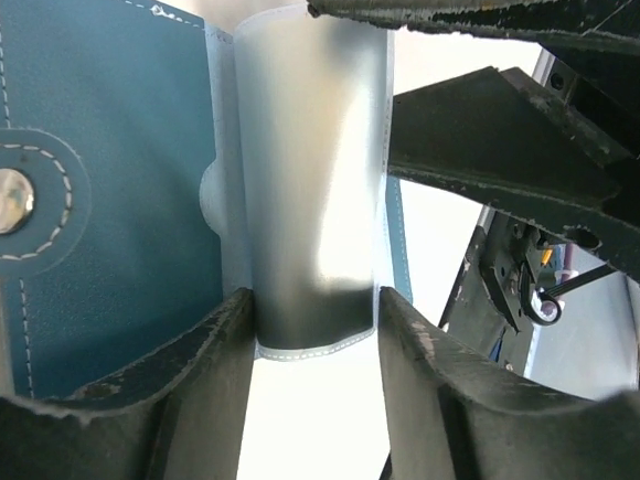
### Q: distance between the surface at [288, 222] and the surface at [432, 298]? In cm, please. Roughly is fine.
That's roughly 14 centimetres.

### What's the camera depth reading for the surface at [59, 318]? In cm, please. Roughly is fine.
11 centimetres, roughly.

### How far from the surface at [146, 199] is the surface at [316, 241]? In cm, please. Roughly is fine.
5 centimetres

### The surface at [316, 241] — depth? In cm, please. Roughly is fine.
Maybe 13 centimetres.

